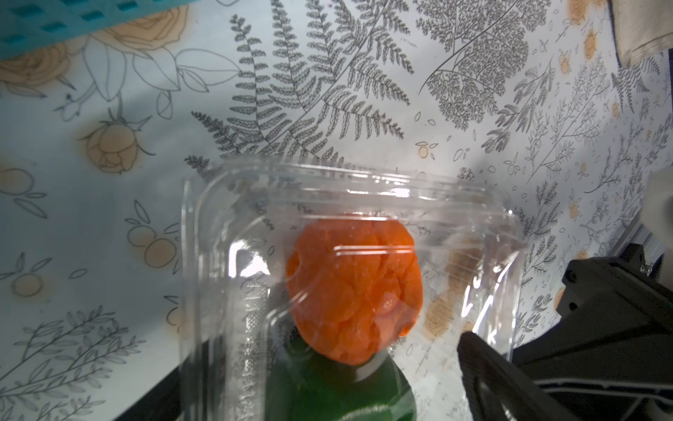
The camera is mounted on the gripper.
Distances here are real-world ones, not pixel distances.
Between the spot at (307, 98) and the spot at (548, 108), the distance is 8.5 inches.
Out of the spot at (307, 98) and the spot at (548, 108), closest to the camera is the spot at (307, 98).
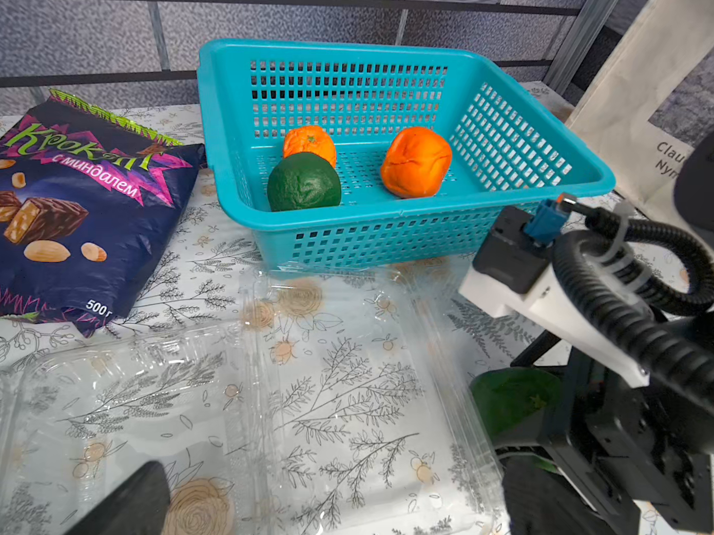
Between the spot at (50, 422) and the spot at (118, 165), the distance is 7.3 inches.
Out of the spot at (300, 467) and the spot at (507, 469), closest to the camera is the spot at (507, 469).
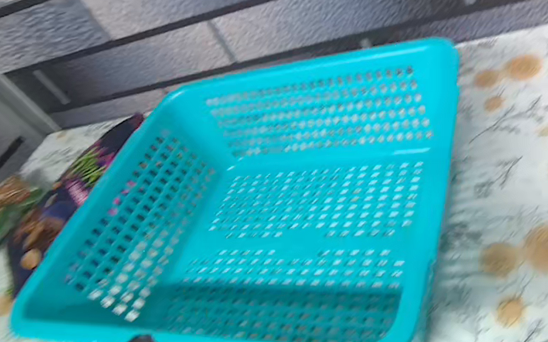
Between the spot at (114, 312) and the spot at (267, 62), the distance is 14.3 inches.
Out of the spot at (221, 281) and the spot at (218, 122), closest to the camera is the spot at (221, 281).
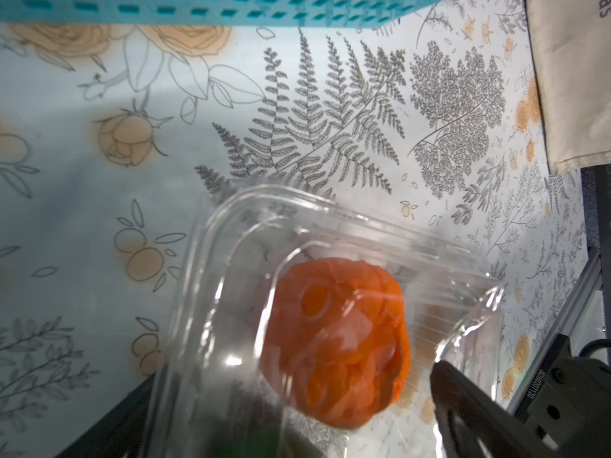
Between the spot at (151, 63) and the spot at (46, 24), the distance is 1.2 inches.
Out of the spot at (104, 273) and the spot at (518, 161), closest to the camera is the spot at (104, 273).
